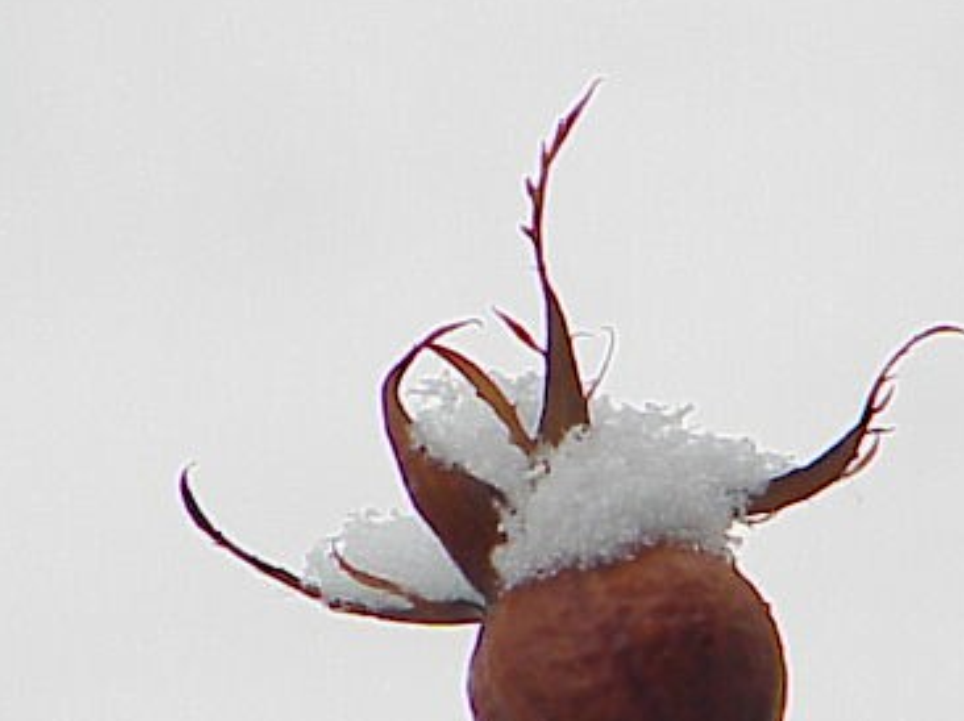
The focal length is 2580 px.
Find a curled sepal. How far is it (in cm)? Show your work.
Location: (557, 324)
Edge pixels: (557, 443), (591, 82)
Span in the image = √((591 - 557)² + (443 - 82)²) = 363 px
Real span ≈ 1.8 cm
Depth = focal length · real span / span in the image = 2580 · 1.8 / 363 = 12.8 cm
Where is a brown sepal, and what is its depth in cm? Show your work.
Location: (443, 485)
Edge pixels: (396, 364), (491, 596)
Span in the image = √((491 - 396)² + (596 - 364)²) = 251 px
Real span ≈ 1.2 cm
Depth = focal length · real span / span in the image = 2580 · 1.2 / 251 = 12.3 cm
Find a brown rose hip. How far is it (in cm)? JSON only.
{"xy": [628, 693], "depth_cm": 11.7}
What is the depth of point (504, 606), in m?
0.121
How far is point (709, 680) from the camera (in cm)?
11.7
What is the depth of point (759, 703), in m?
0.119
